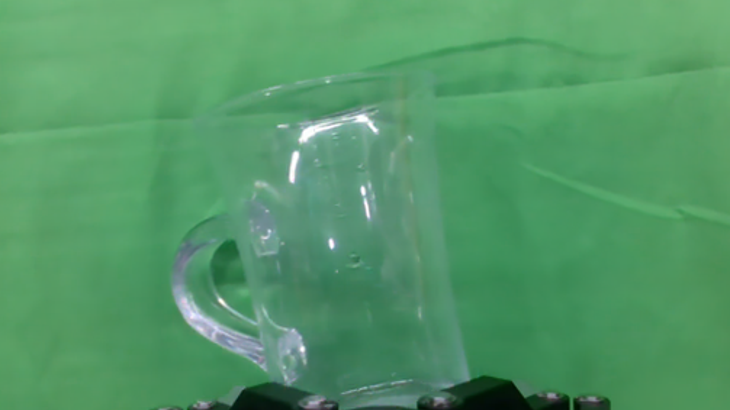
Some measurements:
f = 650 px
Roughly how far is pixel (148, 76) from pixel (302, 139) in the actual scene?

~87 mm

Estimate the distance from the camera to pixel (135, 271).

~286 mm

in the picture how much farther away pixel (148, 76) is than pixel (264, 278)

~44 mm

how far away is pixel (259, 190) from pixel (135, 271)

~78 mm

depth from camera for pixel (185, 351)

~283 mm

How far is pixel (418, 113) from me, looking through this camera?

~267 mm

How far are pixel (264, 278) and pixel (418, 113) from each other?

~91 mm

